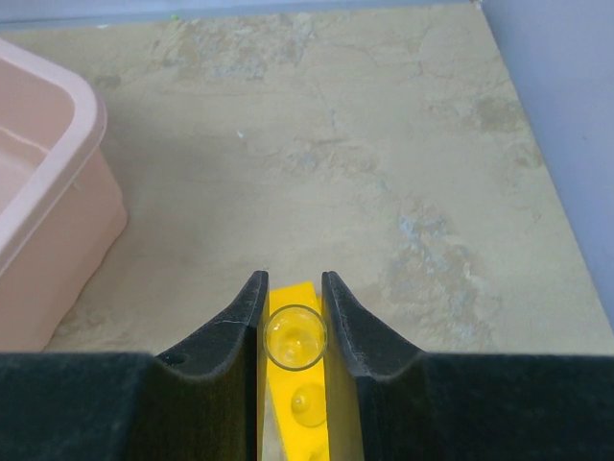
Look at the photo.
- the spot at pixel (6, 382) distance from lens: 32 millimetres
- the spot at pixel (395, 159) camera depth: 389 millimetres
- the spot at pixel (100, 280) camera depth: 323 millimetres
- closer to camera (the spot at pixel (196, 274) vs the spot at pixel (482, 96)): The spot at pixel (196, 274)
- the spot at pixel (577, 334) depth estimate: 347 millimetres
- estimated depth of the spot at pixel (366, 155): 387 millimetres
